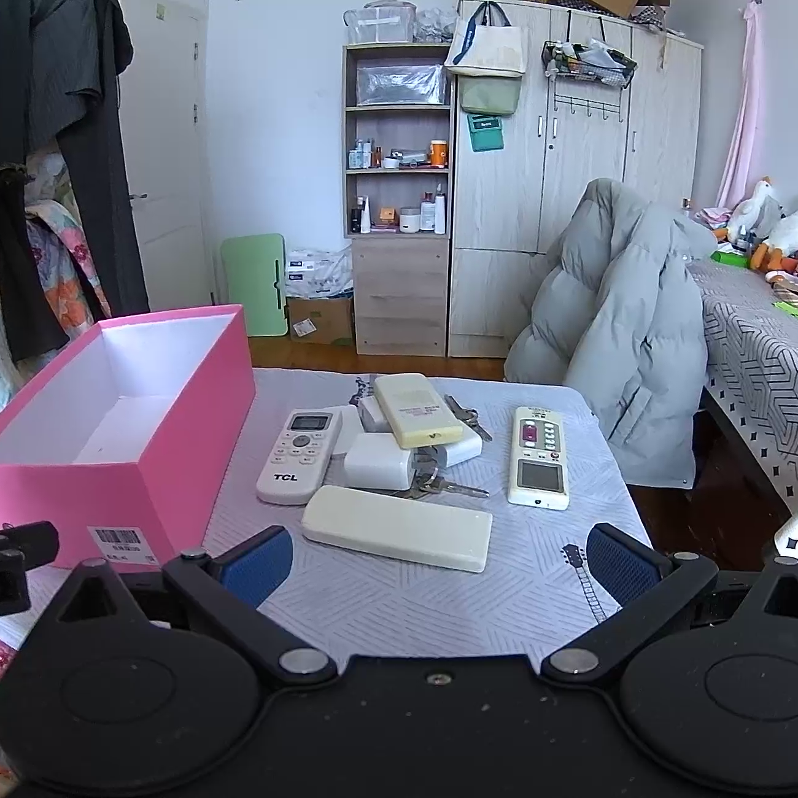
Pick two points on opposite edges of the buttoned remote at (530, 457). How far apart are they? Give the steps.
Physical size: about 5.2 cm
Edge pixels: (510, 456), (566, 460)
Apparent size = sqrt((566 - 510)^2 + (460 - 456)^2) = 56 px
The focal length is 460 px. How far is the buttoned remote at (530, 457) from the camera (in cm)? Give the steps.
Depth = focal length * physical size / apparent size = 460 * 5.2 / 56 = 42.7 cm
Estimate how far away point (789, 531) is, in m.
0.47
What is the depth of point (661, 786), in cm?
3.3
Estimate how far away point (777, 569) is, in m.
0.07
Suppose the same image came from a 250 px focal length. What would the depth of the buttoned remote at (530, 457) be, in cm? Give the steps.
Depth = focal length * physical size / apparent size = 250 * 5.2 / 56 = 23.2 cm
